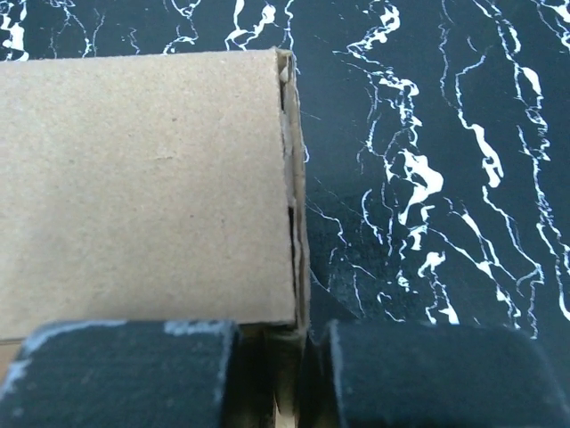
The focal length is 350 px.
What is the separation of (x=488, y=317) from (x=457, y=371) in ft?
0.747

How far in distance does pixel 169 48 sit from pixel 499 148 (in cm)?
27.6

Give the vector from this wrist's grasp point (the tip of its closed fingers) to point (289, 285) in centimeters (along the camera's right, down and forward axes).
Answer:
(0.2, -0.7, -8.4)

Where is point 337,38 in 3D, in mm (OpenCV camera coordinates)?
(42, -151, 293)

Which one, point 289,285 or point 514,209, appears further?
point 514,209

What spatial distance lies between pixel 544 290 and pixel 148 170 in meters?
0.257

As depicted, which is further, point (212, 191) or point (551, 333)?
point (551, 333)

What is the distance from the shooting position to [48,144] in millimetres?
73

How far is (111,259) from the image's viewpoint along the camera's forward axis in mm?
65

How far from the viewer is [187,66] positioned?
0.081m

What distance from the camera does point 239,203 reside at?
6.9 cm

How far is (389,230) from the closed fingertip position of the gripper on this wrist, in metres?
0.117

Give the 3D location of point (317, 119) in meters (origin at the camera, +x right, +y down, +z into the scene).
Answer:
(0.022, -0.076, 0.269)

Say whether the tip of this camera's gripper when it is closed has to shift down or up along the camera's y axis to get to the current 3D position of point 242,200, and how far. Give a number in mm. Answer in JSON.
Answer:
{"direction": "up", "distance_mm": 23}

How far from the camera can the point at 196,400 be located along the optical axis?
3.1cm

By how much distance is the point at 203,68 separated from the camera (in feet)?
0.264

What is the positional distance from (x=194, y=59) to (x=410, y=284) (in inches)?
7.75

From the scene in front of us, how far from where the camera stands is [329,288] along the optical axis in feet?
0.752

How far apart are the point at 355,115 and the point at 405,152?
0.157 ft

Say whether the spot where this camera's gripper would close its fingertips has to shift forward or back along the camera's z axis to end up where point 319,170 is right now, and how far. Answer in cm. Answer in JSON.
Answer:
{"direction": "forward", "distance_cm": 10.7}

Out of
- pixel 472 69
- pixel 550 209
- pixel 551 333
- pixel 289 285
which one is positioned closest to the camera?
pixel 289 285

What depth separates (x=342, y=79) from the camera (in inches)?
11.03

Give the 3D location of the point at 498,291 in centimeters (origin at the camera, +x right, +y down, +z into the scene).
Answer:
(13.8, 4.8, 22.7)

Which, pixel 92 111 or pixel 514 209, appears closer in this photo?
pixel 92 111

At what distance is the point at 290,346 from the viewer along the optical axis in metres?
0.067

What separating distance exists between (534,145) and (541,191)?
0.122 feet

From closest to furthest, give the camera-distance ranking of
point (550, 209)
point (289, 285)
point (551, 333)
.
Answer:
point (289, 285) < point (551, 333) < point (550, 209)
